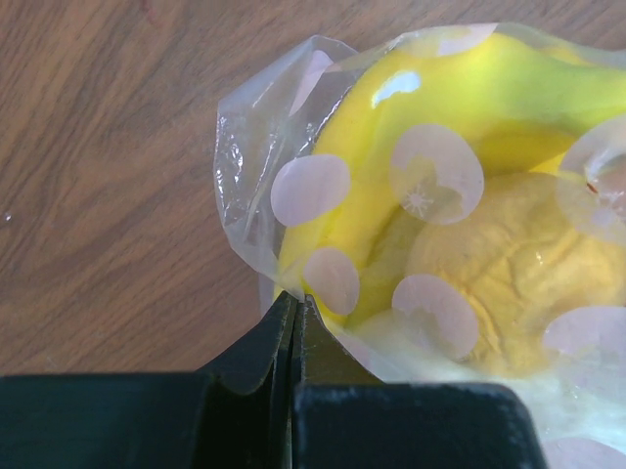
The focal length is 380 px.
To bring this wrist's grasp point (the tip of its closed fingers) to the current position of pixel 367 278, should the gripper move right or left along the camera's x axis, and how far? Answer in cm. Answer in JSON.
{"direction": "right", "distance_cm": 2.5}

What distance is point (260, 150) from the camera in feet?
0.569

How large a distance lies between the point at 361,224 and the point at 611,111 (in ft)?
0.261

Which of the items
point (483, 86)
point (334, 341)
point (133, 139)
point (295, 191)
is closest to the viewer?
point (334, 341)

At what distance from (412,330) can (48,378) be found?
0.109 meters

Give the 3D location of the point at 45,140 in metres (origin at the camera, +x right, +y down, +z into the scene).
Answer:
(-0.132, -0.047, 0.182)

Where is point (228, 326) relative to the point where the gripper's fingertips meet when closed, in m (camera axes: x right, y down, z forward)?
(-0.042, 0.025, 0.063)

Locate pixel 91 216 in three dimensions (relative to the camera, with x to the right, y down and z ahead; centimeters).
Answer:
(-11.7, -1.1, 19.4)

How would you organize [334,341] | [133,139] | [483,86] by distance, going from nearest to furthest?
[334,341], [483,86], [133,139]

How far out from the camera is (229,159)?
179 mm

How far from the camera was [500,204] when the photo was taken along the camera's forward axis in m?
0.116

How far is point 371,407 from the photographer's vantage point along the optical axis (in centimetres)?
3.2

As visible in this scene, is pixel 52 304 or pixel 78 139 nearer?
pixel 78 139

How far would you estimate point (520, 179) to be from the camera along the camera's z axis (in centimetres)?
11.8

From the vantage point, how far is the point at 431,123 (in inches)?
4.74

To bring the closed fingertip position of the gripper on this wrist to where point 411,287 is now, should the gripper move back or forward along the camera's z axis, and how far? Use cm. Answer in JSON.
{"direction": "back", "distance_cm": 2.3}

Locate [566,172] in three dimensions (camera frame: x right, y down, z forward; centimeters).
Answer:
(7.3, -1.9, 11.2)

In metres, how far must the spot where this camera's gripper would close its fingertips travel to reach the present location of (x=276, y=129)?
0.076

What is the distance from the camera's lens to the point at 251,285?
20.1 centimetres

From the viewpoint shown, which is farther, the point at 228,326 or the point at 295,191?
the point at 228,326

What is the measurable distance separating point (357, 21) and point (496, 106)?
76 mm

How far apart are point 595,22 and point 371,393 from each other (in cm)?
18.8

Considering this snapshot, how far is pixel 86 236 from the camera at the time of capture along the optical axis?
0.650 feet

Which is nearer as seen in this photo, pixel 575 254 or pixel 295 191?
pixel 575 254

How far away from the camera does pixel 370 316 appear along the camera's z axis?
0.443 ft

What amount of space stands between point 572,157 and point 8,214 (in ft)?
0.827

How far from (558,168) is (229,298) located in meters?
0.160
